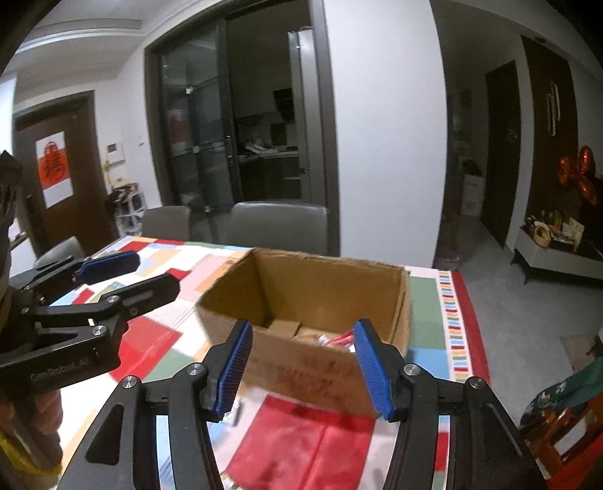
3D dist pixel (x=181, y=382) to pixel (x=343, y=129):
1.31 m
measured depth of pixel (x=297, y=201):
3.60 m
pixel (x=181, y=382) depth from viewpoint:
0.07 m
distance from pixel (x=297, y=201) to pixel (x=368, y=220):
2.35 m
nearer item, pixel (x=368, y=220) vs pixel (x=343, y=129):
pixel (x=343, y=129)
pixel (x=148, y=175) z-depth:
1.79 m
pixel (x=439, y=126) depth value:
0.96 m
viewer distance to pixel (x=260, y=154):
3.42 m
